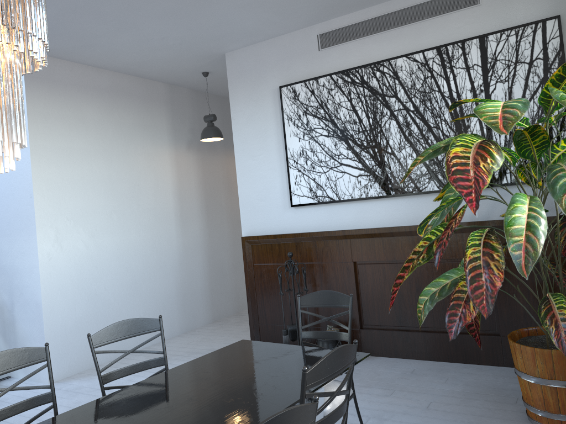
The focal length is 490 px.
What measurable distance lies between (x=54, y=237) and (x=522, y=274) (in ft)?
14.2

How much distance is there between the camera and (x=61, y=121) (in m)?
5.18

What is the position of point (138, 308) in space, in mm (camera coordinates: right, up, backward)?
(-1708, -1378, -5786)

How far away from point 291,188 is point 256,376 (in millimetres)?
2930

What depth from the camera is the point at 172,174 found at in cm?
649

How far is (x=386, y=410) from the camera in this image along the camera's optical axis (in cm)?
344

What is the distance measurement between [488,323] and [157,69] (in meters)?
4.52

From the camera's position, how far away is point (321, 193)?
16.2 feet

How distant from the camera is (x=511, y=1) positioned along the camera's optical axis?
4.00 metres

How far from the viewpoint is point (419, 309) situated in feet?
10.8

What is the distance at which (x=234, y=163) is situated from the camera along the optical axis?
7647 mm

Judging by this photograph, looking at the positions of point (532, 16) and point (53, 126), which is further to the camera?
point (53, 126)

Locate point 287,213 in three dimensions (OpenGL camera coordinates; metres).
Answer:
(0.05, -0.23, -5.17)

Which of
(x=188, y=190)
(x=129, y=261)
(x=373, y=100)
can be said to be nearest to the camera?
(x=373, y=100)

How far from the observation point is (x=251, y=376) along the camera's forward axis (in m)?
2.33

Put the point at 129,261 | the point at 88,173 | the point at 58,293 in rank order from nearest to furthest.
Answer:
the point at 58,293, the point at 88,173, the point at 129,261

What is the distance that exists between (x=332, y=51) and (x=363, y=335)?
9.19 ft

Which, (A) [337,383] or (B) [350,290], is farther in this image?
(B) [350,290]

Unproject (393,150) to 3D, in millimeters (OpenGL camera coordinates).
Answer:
(1017, 387, -4519)

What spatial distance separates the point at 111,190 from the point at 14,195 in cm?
100

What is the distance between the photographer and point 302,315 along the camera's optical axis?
5.07 m

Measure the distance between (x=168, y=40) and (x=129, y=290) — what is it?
9.37 feet

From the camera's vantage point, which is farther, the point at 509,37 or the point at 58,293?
the point at 58,293
